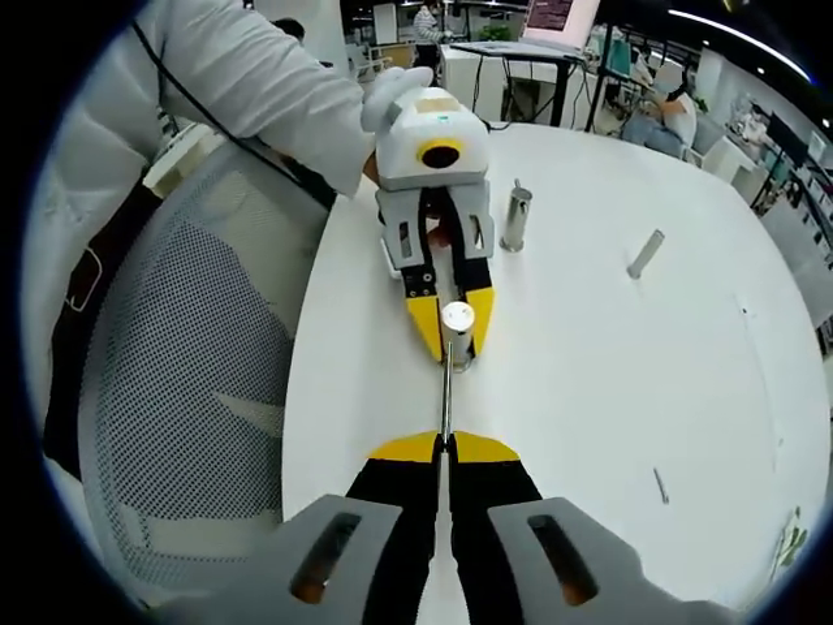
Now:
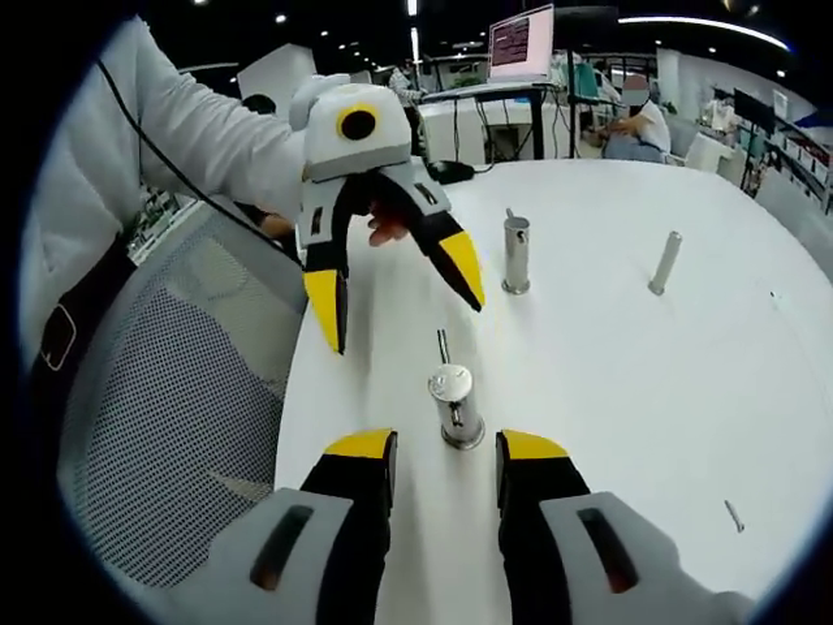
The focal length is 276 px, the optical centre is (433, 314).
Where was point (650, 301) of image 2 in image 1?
[625, 285]
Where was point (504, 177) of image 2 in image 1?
[518, 140]
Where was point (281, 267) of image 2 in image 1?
[295, 196]
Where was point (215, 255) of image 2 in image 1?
[233, 187]
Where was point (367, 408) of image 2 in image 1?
[369, 336]
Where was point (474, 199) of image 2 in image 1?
hidden
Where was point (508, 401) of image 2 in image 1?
[488, 346]
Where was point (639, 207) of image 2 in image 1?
[641, 198]
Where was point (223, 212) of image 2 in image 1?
[242, 146]
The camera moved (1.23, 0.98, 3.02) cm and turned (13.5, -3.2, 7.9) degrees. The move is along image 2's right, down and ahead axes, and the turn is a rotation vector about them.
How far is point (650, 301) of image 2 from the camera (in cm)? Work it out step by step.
Same point in image 1: (625, 285)
Lens distortion: too large to triangulate
Estimated depth ≈ 19.3 cm
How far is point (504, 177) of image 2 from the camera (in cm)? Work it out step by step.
Same point in image 1: (518, 140)
Lens distortion: too large to triangulate
Estimated depth ≈ 42.9 cm
